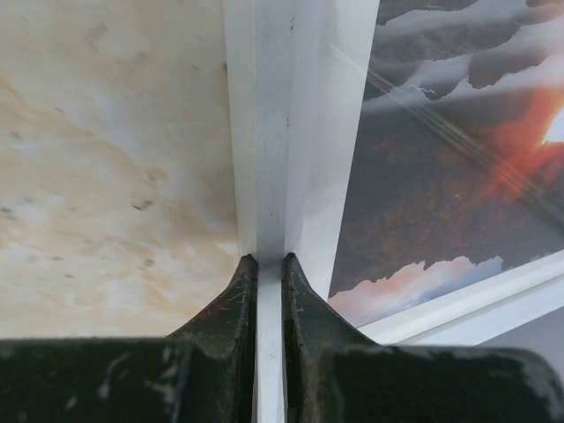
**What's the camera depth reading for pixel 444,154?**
About 17.9 cm.

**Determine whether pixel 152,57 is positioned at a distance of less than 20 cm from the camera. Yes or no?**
Yes.

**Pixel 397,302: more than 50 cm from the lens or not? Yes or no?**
No.

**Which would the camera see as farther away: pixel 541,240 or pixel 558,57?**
Pixel 541,240.

